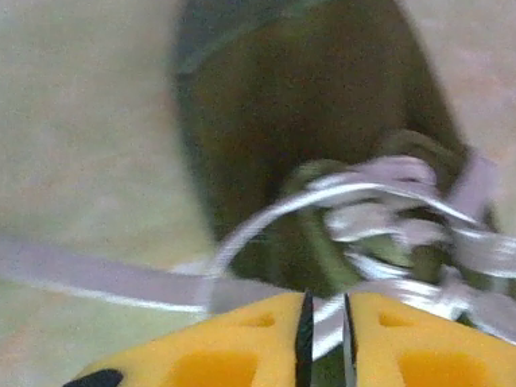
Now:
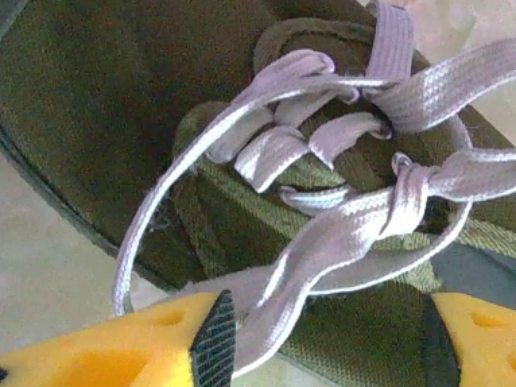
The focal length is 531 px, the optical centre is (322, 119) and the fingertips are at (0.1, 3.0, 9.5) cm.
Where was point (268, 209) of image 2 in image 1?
[332, 255]
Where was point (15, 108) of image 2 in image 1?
[203, 95]
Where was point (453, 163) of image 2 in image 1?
[491, 298]
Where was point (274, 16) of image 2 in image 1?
[403, 123]
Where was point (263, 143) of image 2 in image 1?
[359, 210]
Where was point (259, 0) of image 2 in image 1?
[397, 106]
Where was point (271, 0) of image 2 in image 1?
[406, 110]
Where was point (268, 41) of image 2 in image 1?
[393, 139]
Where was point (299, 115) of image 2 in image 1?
[395, 204]
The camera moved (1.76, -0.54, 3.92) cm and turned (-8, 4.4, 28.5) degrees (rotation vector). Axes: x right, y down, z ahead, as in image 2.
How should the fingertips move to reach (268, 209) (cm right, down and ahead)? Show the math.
Same point in image 1: (332, 255)
Lens distortion: small
Without the rotation = (332, 255) rotated by (8, -4.4, -28.5) degrees = (337, 170)
Shift in x = 337 − 268 = 69 px
Pixels from centre = 337 − 322 = 15 px
Depth = (focal length × move right − pixels from centre × move ahead) ÷ shift = (531 × 1.76 − 15 × 3.92) ÷ 69 = (934.56 − 58.8) ÷ 69 = 875.76 ÷ 69 = 12.7 cm
Right of the camera = (x − centre x) × depth ÷ focal length = (268 − 322) × 12.7 ÷ 531 = -1.3 cm
Down from the camera = (y − centre y) × depth ÷ focal length = (209 − 119) × 12.7 ÷ 531 = 2.2 cm
Offset = (right, down, depth) − fingertips = (-1.3, 2.2, 12.7) − (0.1, 3.0, 9.5) = (-1.4, -0.8, 3.2) cm
Between the fingers? no
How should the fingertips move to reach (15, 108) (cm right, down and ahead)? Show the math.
Same point in image 1: (203, 95)
Lens distortion: small
Without the rotation = (203, 95) rotated by (8, -4.4, -28.5) degrees = (144, 94)
Shift in x = 144 − 15 = 129 px
Pixels from centre = 144 − 322 = -178 px
Depth = (focal length × move right − pixels from centre × move ahead) ÷ shift = (531 × 1.76 − (-178) × 3.92) ÷ 129 = (934.56 − (-697.76)) ÷ 129 = 1632.32 ÷ 129 = 12.7 cm
Right of the camera = (x − centre x) × depth ÷ focal length = (15 − 322) × 12.7 ÷ 531 = -7.3 cm
Down from the camera = (y − centre y) × depth ÷ focal length = (108 − 119) × 12.7 ÷ 531 = -0.3 cm
Offset = (right, down, depth) − fingertips = (-7.3, -0.3, 12.7) − (0.1, 3.0, 9.5) = (-7.4, -3.3, 3.2) cm
Between the fingers? no
